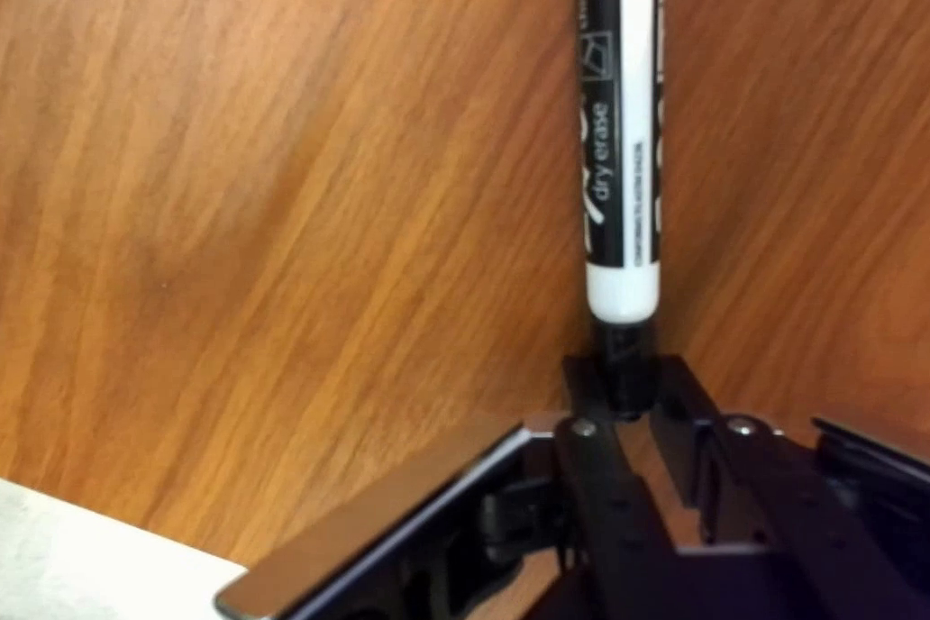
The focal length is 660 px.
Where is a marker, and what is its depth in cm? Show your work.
Pixel: (620, 300)
Endpoints: (582, 196), (658, 196)
Size in pixels = 658 - 582 = 76 px
Physical size ≈ 1.6 cm
Depth = focal length × physical size / size in pixels = 660 × 1.6 / 76 = 13.9 cm
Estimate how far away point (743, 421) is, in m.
0.130
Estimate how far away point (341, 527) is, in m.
0.098
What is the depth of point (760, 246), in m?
0.165
